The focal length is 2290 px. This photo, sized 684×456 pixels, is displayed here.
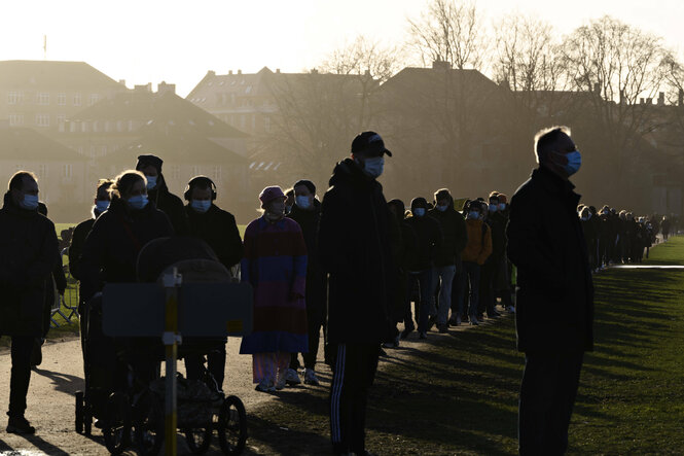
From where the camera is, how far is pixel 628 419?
59.8 feet

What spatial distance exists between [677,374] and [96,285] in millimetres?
10015

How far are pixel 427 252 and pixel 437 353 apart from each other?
2663 millimetres

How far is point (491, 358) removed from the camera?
26166 mm

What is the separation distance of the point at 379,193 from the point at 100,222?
87.4 inches

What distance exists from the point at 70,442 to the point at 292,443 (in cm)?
157

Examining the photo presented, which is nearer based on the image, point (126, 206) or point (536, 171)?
point (536, 171)

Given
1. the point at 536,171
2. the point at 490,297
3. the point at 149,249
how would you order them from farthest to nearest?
the point at 490,297 → the point at 149,249 → the point at 536,171

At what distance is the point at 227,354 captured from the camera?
26834 millimetres

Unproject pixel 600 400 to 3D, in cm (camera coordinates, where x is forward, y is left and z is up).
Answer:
(2029, -229, -153)

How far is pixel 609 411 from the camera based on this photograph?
19.1 m

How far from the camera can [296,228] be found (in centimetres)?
2017

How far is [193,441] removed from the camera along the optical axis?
598 inches

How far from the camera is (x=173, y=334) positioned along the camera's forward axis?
1111 centimetres

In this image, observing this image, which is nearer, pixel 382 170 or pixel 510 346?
pixel 382 170

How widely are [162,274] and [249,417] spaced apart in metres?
4.27

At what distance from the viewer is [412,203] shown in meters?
30.0

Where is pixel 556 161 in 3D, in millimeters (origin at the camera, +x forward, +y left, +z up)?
(12101, -1138, 354)

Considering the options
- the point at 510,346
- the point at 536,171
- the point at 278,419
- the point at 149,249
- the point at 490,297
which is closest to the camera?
the point at 536,171

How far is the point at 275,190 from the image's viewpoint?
790 inches

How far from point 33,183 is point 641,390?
706 cm

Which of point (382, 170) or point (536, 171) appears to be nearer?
point (536, 171)

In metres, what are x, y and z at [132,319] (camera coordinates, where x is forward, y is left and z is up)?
(11.05, 1.01, -0.44)
